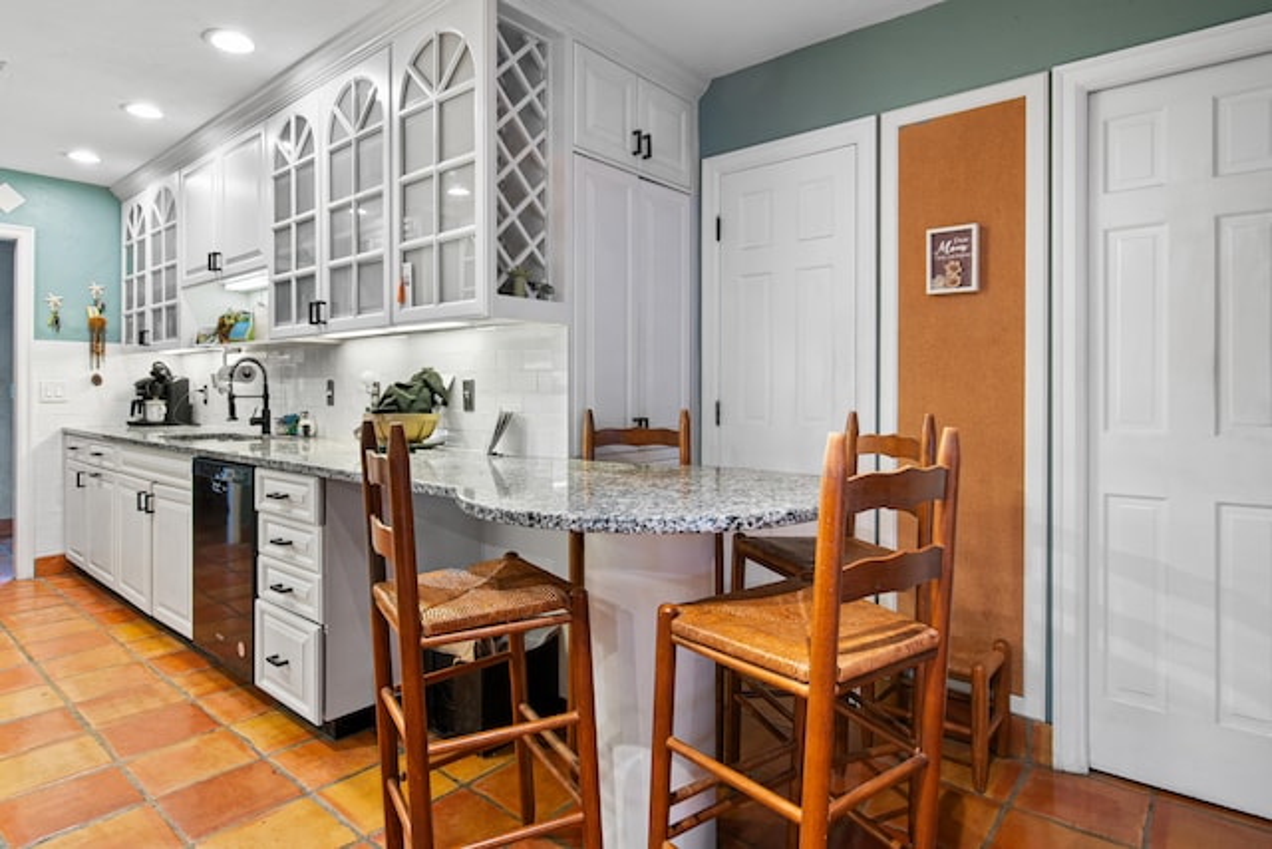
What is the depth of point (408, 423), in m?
2.79
